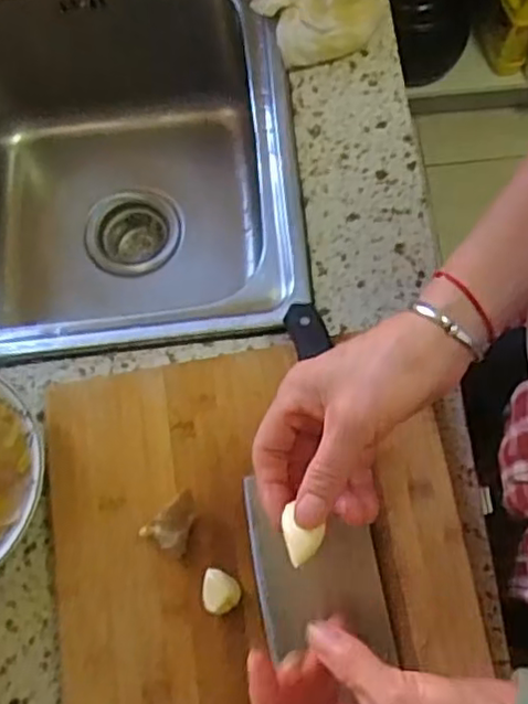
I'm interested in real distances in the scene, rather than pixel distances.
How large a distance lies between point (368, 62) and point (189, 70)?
24.4 cm

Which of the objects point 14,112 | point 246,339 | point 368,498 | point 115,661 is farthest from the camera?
point 14,112

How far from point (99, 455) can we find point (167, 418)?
0.181 ft

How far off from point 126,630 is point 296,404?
0.245 m

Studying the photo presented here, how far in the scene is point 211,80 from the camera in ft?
2.723

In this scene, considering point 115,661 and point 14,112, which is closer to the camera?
point 115,661

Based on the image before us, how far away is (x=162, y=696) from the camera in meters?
0.507

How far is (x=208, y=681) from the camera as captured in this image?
19.99 inches

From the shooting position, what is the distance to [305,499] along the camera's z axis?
0.368 metres

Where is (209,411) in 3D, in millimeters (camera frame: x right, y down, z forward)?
(-38, 43, 555)

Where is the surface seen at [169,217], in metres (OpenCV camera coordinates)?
(-0.109, -0.165, 0.880)

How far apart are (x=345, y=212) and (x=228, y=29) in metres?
0.297

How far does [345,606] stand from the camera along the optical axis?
0.507m

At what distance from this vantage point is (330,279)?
23.68 inches

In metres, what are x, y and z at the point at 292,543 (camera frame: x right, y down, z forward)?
(0.017, 0.097, 0.372)

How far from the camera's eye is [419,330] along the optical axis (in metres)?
0.347

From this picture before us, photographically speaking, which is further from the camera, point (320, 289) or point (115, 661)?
point (320, 289)

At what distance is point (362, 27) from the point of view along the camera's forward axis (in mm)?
658

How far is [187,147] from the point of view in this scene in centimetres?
90.8

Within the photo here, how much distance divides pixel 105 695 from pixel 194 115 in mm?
633

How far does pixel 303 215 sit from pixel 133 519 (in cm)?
28.0

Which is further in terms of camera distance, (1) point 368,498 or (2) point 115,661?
(2) point 115,661

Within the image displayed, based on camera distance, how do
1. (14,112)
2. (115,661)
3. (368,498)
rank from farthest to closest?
(14,112), (115,661), (368,498)
